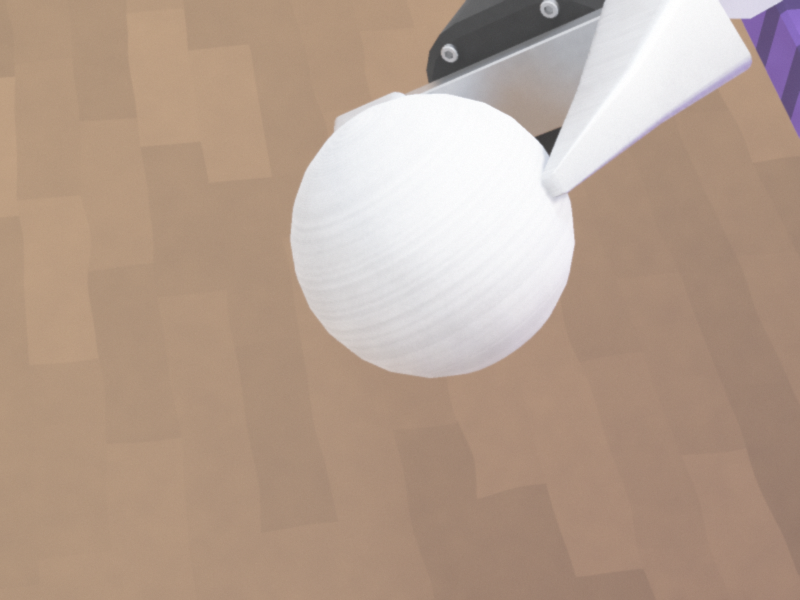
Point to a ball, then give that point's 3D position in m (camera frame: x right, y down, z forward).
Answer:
(431,236), at (0.007, -0.014, 0.360)

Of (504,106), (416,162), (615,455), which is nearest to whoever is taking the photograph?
(416,162)

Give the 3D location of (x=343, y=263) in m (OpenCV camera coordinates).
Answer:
(-0.012, -0.008, 0.368)

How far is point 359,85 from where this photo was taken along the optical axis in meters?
1.69

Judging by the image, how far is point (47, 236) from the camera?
1.53 metres

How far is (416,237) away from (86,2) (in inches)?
57.42

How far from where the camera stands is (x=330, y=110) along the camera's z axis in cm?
165.9

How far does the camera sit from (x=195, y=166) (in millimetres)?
1598

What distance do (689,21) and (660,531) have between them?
1.00 meters

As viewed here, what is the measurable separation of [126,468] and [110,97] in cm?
45.1

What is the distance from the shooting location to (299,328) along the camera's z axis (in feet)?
4.83

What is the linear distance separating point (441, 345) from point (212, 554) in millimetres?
976

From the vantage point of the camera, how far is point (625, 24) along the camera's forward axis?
0.39 metres

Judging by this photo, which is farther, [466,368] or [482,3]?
[482,3]

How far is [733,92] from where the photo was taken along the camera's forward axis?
1707 millimetres

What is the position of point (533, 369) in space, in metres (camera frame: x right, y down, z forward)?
(0.117, 0.061, 1.455)

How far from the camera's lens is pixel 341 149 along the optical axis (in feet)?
1.23

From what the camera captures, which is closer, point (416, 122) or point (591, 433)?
point (416, 122)
